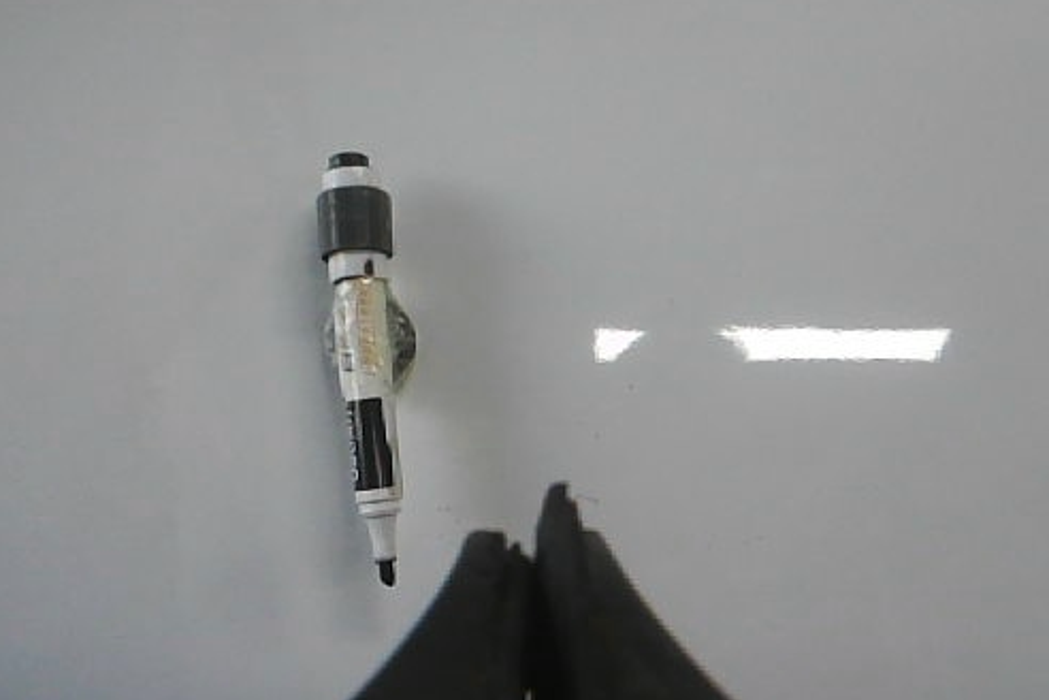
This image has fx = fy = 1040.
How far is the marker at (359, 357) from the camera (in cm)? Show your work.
True size: about 12.1 cm
Edges: (351, 152), (367, 527)
Size in pixels = sqrt((367 - 351)^2 + (527 - 152)^2) = 375 px
Distance = focal length * true size / size in pixels = 1040 * 12.1 / 375 = 33.6 cm
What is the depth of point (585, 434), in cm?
35.9
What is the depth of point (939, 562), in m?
0.354
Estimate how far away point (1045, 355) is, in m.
0.359
